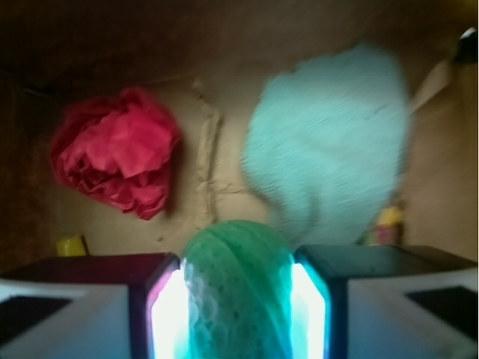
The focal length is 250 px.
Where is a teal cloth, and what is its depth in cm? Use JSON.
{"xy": [330, 123], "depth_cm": 10.9}
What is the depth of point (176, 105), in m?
0.140
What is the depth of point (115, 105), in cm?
10.7
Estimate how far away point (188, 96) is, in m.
0.140
